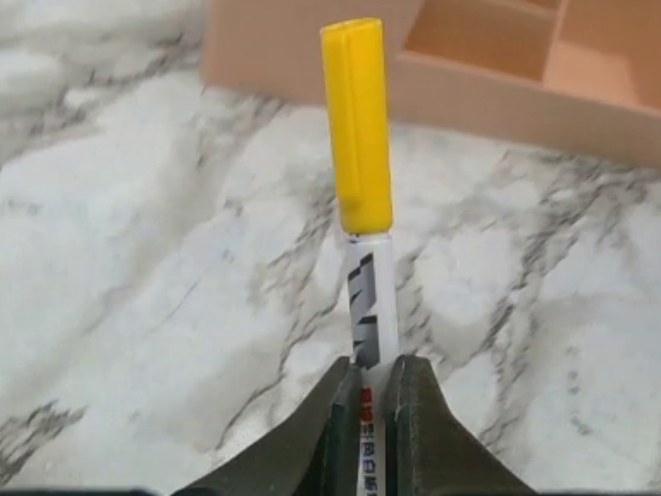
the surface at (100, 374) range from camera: 9.4 inches
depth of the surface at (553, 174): 14.2 inches
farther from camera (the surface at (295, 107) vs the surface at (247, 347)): the surface at (295, 107)
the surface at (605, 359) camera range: 12.0 inches
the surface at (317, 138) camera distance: 12.8 inches
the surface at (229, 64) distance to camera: 12.3 inches
